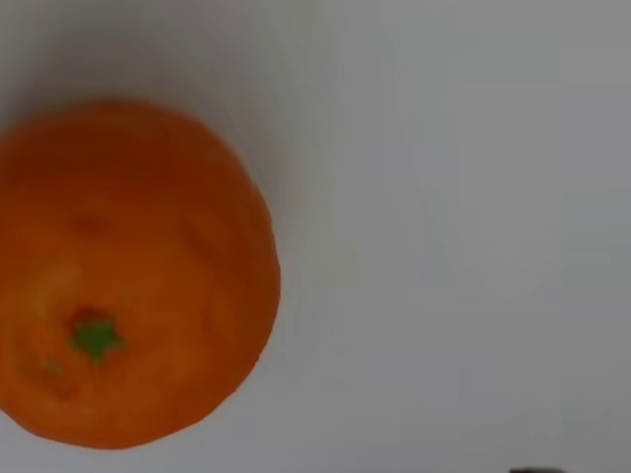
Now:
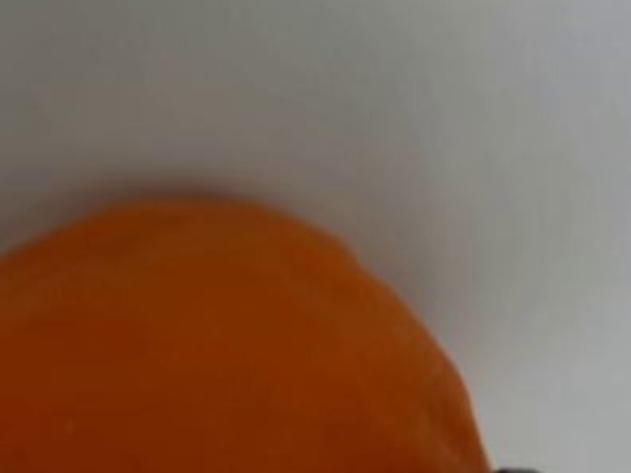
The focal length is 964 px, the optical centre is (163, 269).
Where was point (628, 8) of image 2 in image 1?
[377, 43]
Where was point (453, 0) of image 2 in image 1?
[289, 27]
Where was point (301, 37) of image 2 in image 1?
[211, 36]
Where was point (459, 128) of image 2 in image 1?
[291, 98]
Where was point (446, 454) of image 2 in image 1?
[257, 228]
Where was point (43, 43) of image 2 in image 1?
[76, 20]
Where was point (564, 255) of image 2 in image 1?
[347, 183]
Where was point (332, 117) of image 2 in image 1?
[224, 82]
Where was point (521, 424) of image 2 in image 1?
[322, 295]
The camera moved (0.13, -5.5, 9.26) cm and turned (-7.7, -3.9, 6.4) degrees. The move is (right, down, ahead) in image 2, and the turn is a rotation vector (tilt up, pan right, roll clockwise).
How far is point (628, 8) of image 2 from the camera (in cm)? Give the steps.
Match in image 1: (377, 43)
Lens distortion: small
Without the rotation = (377, 43) rotated by (7.7, 3.9, -6.4) degrees = (422, -132)
Disparity in x = 422 - 628 = -206 px
Pixels from centre = 422 - 163 = 259 px
Depth = (focal length × move right - pixels from centre × move ahead) / disparity = (964 × 0.13 - 259 × 9.26) / (-206) = (125.32 - 2398.34) / (-206) = -2273.02 / (-206) = 11.0 cm
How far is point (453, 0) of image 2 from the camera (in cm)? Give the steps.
Match in image 1: (289, 27)
Lens distortion: small
Without the rotation = (289, 27) rotated by (7.7, 3.9, -6.4) degrees = (327, -137)
Disparity in y = -137 - 0 = -137 px
Pixels from centre = -137 - 269 = -406 px
Depth = (focal length × move down - pixels from centre × move ahead) / disparity = (964 × (-5.5) - (-406) × 9.26) / (-137) = (-5302 - (-3759.56)) / (-137) = -1542.44 / (-137) = 11.3 cm
